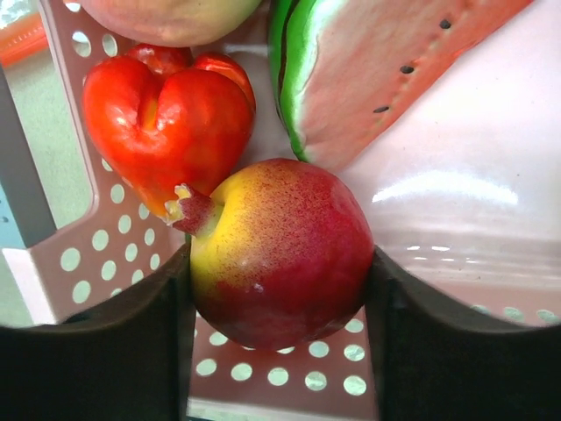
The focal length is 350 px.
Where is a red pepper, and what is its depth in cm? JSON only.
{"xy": [166, 123], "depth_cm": 11.0}
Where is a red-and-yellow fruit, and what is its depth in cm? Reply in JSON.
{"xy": [280, 250], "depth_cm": 10.3}
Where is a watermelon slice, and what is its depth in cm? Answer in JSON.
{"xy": [377, 70], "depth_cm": 11.4}
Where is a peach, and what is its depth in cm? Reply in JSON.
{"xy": [166, 13], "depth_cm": 9.2}
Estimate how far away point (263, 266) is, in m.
0.103
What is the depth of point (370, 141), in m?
0.149
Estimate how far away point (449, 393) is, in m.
0.067
